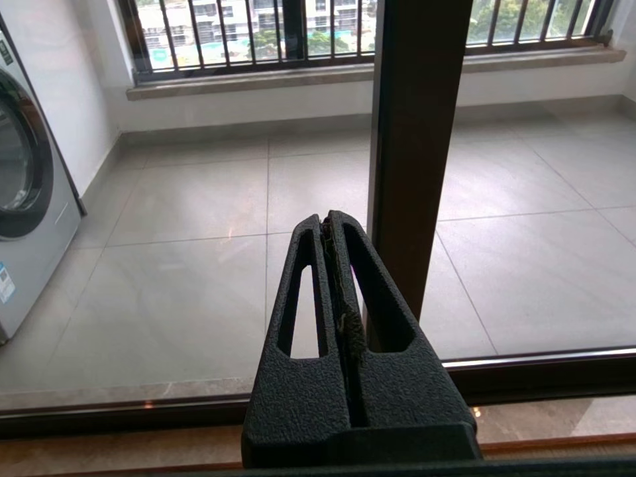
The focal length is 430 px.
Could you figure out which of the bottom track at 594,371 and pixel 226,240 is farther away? pixel 226,240
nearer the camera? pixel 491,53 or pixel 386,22 pixel 386,22
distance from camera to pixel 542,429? about 3.3 ft
